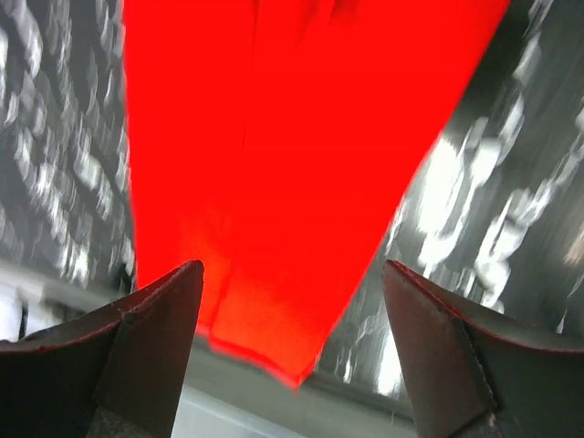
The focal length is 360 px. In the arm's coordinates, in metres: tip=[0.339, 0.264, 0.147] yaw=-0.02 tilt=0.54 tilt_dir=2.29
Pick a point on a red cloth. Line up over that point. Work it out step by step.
Red cloth: pixel (286, 118)
Going straight down, the gripper lands at: (361, 171)
Error right in the image ≈ -0.055 m
Error up in the image ≈ 0.034 m
Image right, in the arm's axes = (cos(yaw), sin(yaw)) = (cos(-0.02), sin(-0.02)) = (1.000, -0.020)
Image up, in the arm's axes = (-sin(yaw), cos(yaw)) = (0.020, 1.000)
Move = error right × image right + error up × image up = -0.055 × (1.000, -0.020) + 0.034 × (0.020, 1.000) = (-0.054, 0.035) m
Target = tip + move = (0.339, 0.264) + (-0.054, 0.035) = (0.285, 0.299) m
Length of the move = √((-0.054)² + 0.035²) = 0.064 m
Lined up before the move (within 0.02 m)? 0.064 ≥ 0.02, so no
